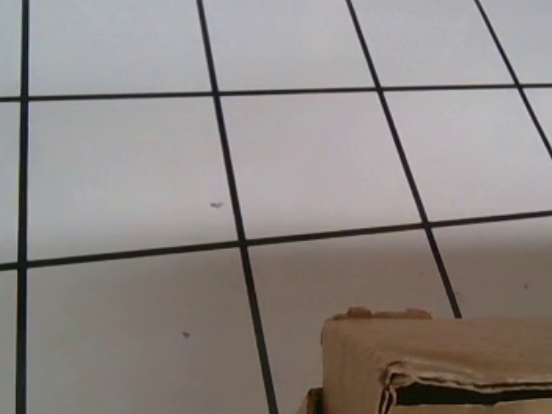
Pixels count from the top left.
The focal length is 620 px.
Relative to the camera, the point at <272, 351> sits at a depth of 28.2 centimeters.
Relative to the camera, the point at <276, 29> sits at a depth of 40.3 centimeters.
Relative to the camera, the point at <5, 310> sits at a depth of 28.0 centimeters.
